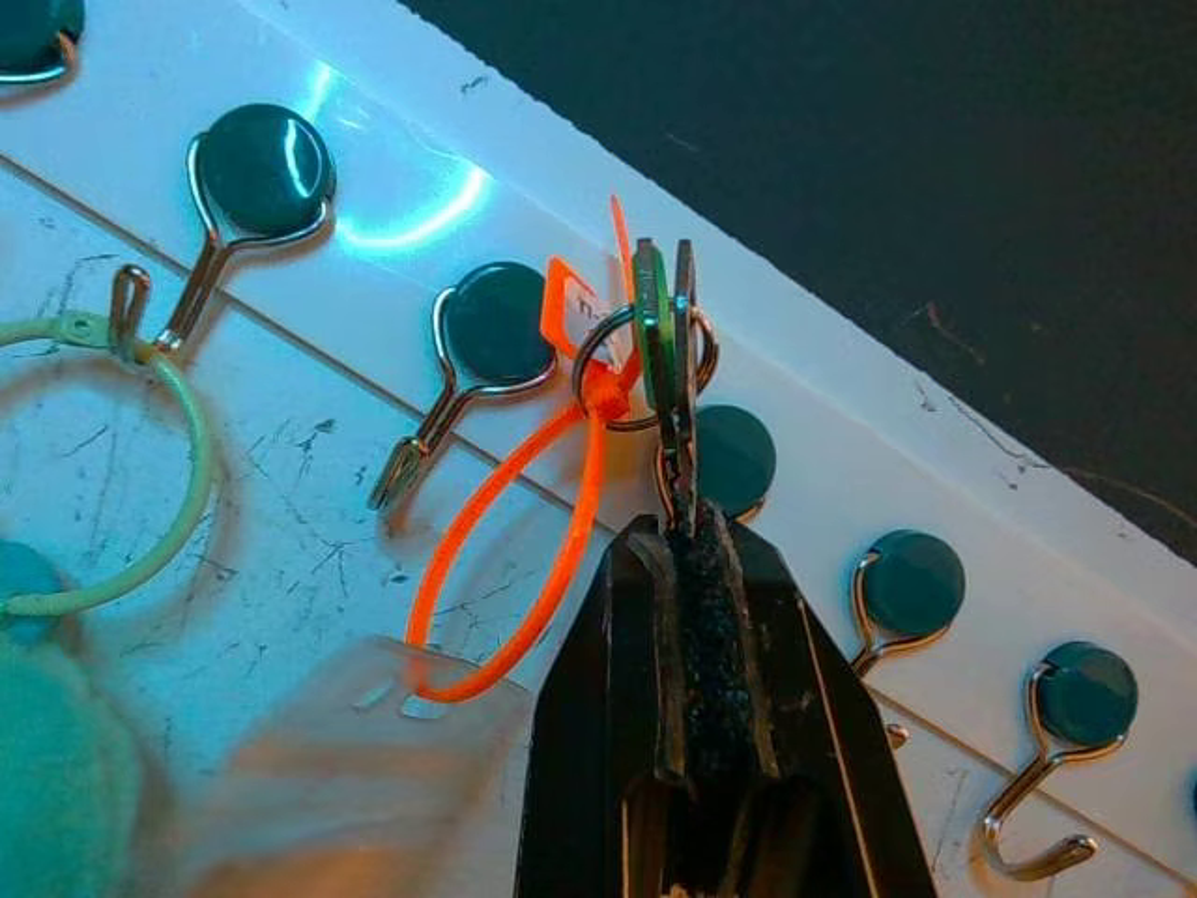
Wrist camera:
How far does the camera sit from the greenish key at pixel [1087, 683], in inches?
5.9 inches or so.
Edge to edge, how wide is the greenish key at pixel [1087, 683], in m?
0.020 metres wide.
